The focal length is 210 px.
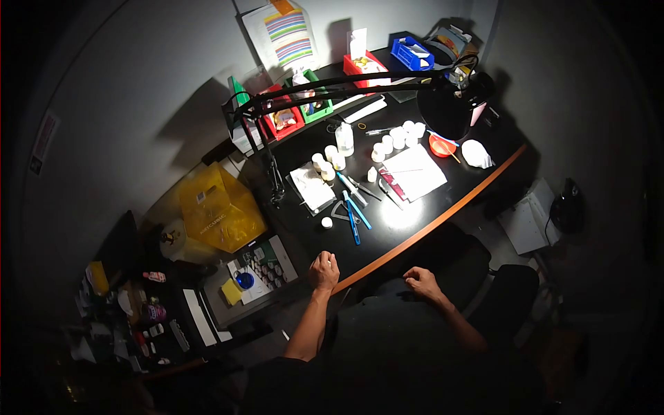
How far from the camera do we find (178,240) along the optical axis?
671 mm

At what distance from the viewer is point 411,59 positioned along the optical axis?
2.054 ft

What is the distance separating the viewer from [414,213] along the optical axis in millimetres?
673

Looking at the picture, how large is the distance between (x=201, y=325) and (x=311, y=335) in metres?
0.63

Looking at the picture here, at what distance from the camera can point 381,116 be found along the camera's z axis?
832 millimetres

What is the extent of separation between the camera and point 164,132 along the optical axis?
0.53 m

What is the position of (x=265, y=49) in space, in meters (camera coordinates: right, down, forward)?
(-0.211, -0.515, 0.490)

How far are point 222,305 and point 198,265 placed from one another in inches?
8.51

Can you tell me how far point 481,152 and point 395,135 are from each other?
0.37 meters

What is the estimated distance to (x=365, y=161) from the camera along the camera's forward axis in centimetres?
74.9

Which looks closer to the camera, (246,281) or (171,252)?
(171,252)

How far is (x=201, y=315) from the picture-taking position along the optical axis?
2.536 feet

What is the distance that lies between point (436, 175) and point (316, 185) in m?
0.44

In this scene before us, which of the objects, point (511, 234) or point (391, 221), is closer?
point (391, 221)

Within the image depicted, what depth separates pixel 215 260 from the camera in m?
0.86

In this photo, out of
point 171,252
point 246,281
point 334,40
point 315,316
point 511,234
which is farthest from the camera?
point 511,234

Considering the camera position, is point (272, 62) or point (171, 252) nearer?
point (272, 62)

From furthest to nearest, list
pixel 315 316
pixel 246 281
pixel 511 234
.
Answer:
1. pixel 511 234
2. pixel 246 281
3. pixel 315 316

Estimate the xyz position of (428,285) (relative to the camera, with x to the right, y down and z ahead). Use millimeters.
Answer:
(247, 181, 485)

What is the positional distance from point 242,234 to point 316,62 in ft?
2.47

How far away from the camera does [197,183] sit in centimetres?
64.4

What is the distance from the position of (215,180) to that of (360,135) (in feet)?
1.87

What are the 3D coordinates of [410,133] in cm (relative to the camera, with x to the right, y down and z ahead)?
(29.6, -30.9, 72.8)
